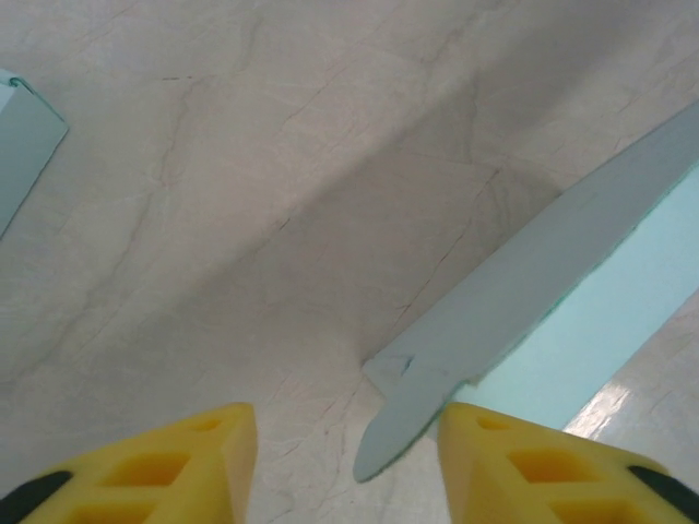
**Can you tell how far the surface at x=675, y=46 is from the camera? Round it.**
About 0.28 metres from the camera.

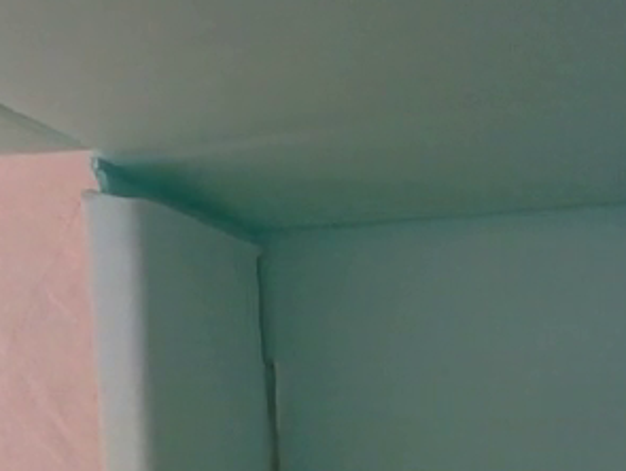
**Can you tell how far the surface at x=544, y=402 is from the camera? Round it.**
About 0.10 metres from the camera.

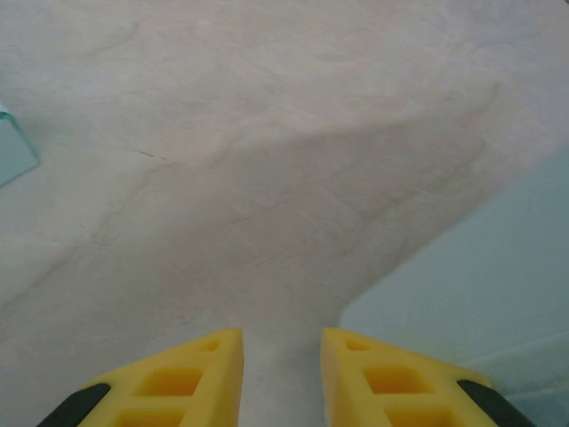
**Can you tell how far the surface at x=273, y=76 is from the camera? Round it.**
About 0.30 metres from the camera.

